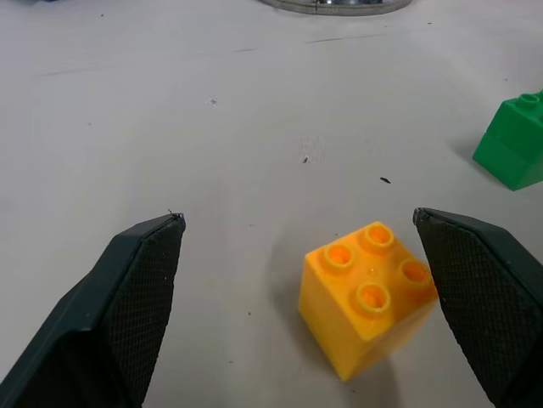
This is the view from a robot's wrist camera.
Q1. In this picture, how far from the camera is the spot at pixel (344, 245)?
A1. 4.0 inches.

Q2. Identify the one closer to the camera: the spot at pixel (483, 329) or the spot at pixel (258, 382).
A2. The spot at pixel (483, 329).

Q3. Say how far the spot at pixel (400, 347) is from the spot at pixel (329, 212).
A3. 2.6 inches.

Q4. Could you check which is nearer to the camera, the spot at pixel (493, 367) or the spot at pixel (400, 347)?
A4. The spot at pixel (493, 367).

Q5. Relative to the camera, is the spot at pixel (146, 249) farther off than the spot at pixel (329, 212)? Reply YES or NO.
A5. NO.

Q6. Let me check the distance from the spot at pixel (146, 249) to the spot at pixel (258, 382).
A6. 2.5 inches.

